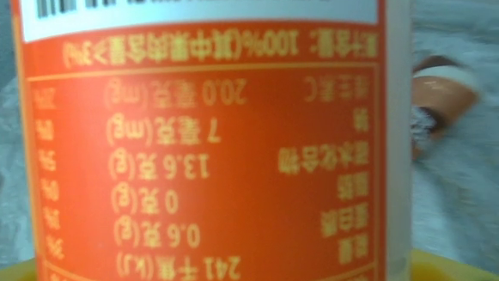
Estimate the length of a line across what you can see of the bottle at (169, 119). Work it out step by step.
Real size ≈ 6.4 cm
Opposite edges: (23, 119), (409, 119)
Size in pixels = 409 - 23 = 386 px
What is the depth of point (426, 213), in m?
0.288
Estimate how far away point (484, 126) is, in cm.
30.7
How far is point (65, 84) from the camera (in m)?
0.047
